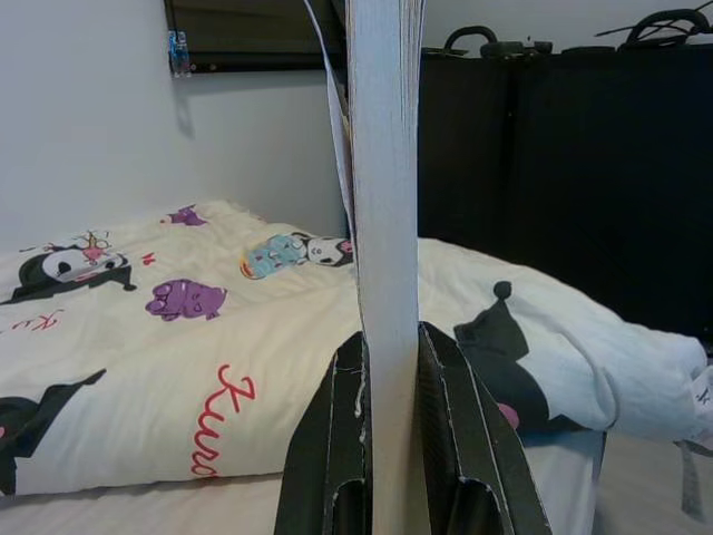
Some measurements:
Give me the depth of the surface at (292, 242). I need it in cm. 80.9 centimetres
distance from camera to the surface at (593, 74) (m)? 0.911 metres
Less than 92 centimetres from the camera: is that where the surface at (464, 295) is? yes
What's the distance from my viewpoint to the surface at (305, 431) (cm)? 7.5 centimetres
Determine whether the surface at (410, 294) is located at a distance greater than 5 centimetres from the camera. yes
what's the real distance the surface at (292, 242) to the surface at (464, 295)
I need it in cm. 41.9 centimetres
